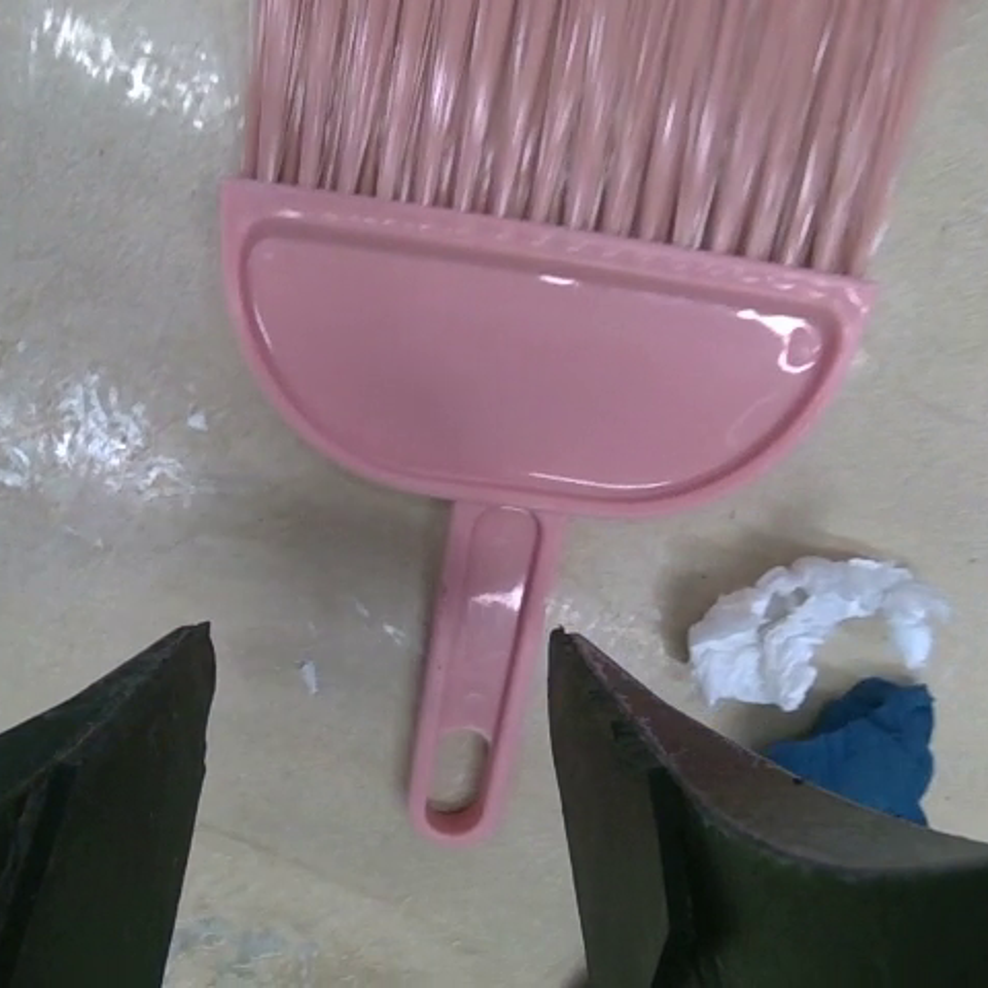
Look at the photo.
> How far away along the pointing direction is the pink brush @ (544, 350) from the gripper fingertips? Reply in plain English.
Roughly 5.5cm ahead of the tips.
> Left of the end effector or right of it, where's the pink brush @ (544, 350)? Reply in plain English.
Confirmed: right.
